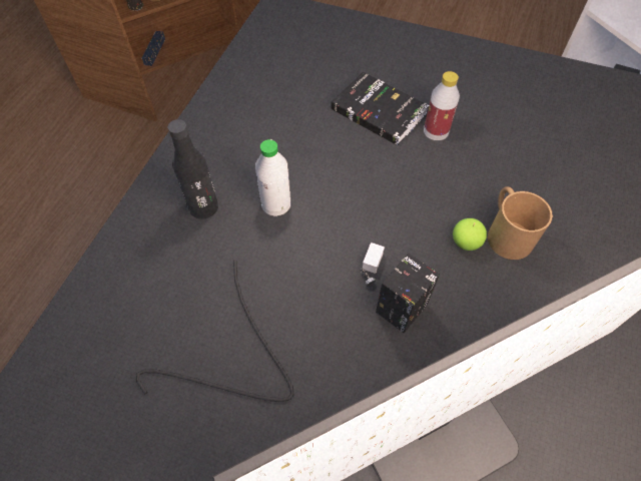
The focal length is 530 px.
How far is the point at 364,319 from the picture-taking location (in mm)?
941

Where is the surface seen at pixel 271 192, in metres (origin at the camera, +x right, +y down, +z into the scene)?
(-0.092, -0.090, 0.994)

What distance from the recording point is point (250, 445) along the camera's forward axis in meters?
0.830

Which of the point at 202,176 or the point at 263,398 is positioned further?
the point at 202,176

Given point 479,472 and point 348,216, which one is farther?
point 348,216

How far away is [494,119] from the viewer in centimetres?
119.6

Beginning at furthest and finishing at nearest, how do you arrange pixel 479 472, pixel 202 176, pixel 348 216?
pixel 348 216 > pixel 202 176 > pixel 479 472

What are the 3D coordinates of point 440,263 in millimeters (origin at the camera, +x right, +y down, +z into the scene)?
(227, 43, 1001)

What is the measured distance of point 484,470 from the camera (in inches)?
31.52

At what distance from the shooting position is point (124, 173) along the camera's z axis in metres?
2.146

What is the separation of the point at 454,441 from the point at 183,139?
65.4 cm

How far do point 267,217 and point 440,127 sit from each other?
0.418 meters

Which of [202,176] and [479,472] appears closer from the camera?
[479,472]

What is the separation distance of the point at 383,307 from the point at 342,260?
0.140 metres

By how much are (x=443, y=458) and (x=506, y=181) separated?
57.8cm

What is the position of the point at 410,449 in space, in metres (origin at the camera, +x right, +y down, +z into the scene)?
(0.139, 0.323, 0.817)

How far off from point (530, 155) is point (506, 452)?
0.627 meters

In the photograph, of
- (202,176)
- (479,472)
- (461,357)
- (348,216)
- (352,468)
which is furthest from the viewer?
(348,216)

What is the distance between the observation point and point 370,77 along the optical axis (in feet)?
4.053

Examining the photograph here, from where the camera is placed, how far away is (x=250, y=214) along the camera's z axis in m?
1.060

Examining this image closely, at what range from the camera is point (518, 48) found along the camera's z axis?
1.323 metres

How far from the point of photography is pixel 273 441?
0.833m

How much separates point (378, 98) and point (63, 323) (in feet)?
2.612
